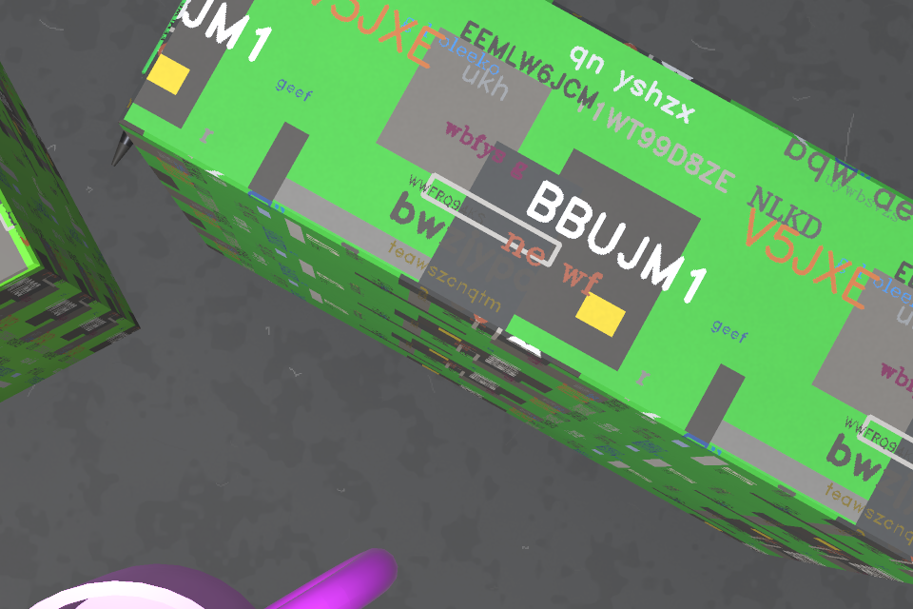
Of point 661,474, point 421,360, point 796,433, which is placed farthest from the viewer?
point 421,360

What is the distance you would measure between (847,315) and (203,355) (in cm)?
26.5

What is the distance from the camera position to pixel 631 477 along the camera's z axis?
63.1cm

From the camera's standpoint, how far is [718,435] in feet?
1.38

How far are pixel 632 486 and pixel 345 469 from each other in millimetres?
73

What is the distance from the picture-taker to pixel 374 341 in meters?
0.66

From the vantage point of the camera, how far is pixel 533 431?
65.6cm

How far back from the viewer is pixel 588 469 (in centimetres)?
65.5

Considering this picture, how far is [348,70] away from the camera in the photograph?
16.66 inches

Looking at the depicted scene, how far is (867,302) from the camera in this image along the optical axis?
423mm

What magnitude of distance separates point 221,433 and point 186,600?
0.11 metres

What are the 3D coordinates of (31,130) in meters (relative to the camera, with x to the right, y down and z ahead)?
(-0.105, -0.043, 0.635)

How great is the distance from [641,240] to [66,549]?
0.27 metres

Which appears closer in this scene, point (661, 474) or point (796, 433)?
point (796, 433)

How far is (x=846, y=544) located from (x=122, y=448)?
24.5 centimetres

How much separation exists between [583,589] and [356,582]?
4.03 inches

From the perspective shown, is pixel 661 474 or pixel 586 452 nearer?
pixel 661 474

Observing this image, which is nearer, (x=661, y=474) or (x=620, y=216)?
(x=620, y=216)

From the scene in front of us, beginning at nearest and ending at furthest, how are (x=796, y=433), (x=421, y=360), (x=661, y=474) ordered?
(x=796, y=433)
(x=661, y=474)
(x=421, y=360)

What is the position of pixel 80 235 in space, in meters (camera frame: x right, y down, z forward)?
(-0.089, -0.016, 0.609)

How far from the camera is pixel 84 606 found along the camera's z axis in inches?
25.40

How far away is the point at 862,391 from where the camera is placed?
42.2cm

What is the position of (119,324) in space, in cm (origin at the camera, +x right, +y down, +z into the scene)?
(-8.1, 0.5, 61.7)
